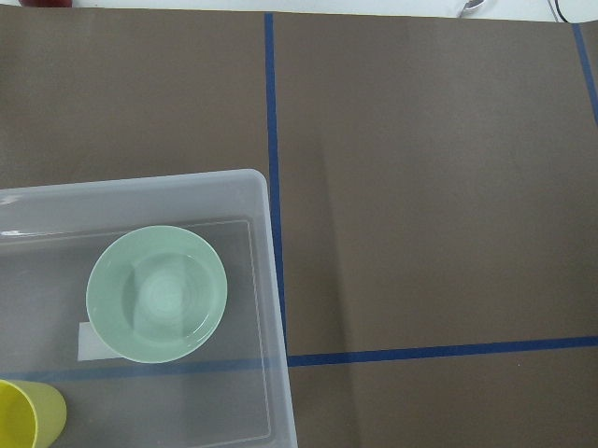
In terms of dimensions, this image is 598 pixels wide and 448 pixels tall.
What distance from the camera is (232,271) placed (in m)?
0.437

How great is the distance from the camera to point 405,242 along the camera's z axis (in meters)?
0.462

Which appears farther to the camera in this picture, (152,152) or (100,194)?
(152,152)

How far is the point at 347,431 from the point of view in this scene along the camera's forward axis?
1.341ft

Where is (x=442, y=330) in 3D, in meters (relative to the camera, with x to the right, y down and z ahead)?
(0.145, 0.106, 0.442)

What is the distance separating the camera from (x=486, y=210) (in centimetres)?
48.2

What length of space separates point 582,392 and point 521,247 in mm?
157

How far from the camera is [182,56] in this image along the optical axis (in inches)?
19.33

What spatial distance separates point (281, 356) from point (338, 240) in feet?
0.535

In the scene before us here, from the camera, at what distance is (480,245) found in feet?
1.543

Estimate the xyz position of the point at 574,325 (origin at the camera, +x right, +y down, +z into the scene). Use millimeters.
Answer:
(291, 105, 458)

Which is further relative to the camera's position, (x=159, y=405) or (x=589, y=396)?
(x=589, y=396)

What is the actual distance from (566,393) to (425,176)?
0.264 metres

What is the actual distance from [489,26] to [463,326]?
376 millimetres

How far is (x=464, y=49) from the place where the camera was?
534 millimetres

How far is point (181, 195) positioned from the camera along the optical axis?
38.1 centimetres

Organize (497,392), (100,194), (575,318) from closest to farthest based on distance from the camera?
(100,194) → (497,392) → (575,318)

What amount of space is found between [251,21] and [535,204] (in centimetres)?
39.0

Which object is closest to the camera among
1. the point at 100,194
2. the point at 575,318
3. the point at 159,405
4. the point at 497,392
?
the point at 100,194

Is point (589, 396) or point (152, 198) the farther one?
point (589, 396)

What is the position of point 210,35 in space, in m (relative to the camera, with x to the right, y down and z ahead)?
(-0.102, -0.220, 0.502)

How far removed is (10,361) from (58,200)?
164 millimetres

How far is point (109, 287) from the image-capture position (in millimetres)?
410
